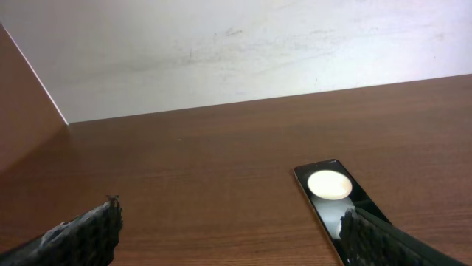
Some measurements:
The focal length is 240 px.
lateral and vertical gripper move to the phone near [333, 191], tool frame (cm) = right: 13.0 and down: 13.7
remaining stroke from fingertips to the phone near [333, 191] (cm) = 18.2
